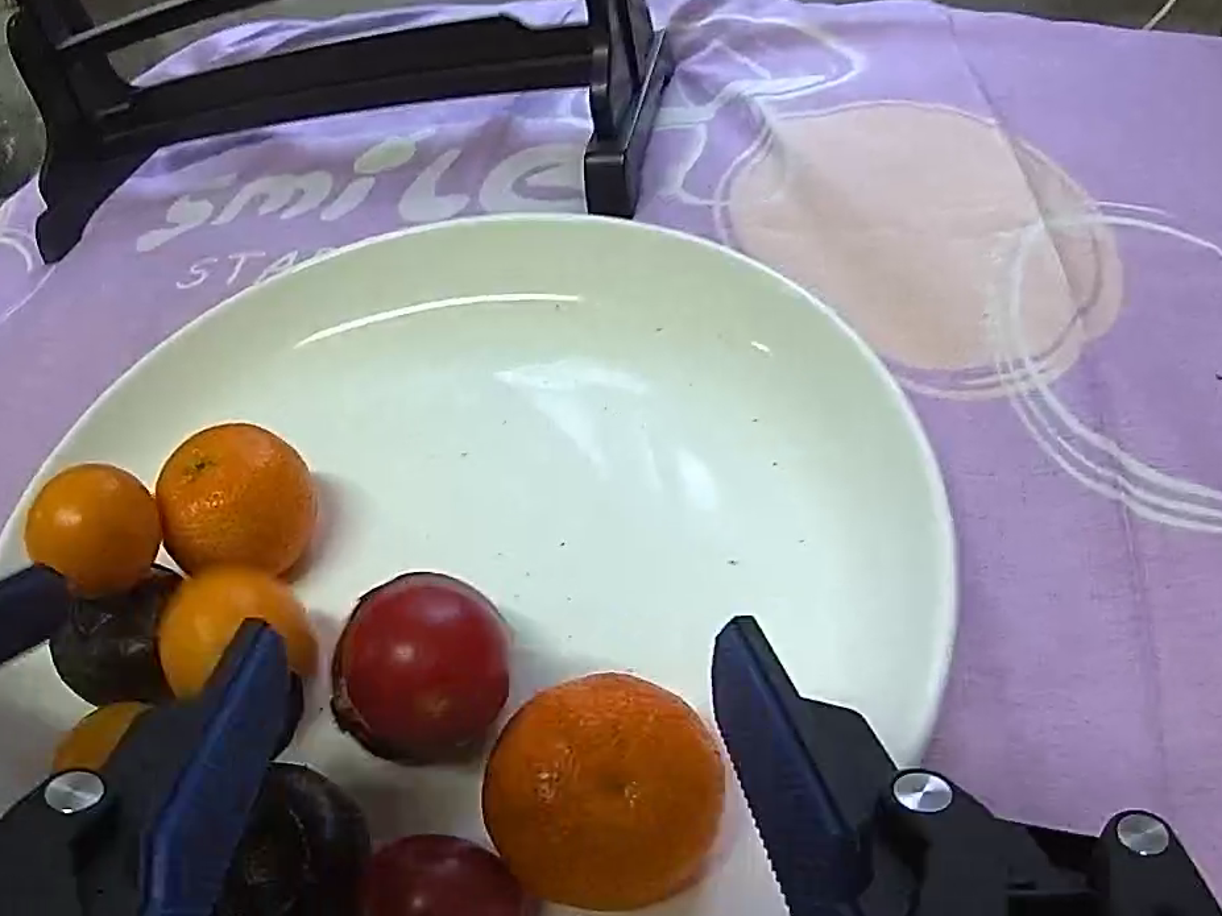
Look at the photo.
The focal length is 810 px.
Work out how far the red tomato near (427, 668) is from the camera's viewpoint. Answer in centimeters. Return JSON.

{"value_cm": 15.7}

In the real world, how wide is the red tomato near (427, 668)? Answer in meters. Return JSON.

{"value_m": 0.038}

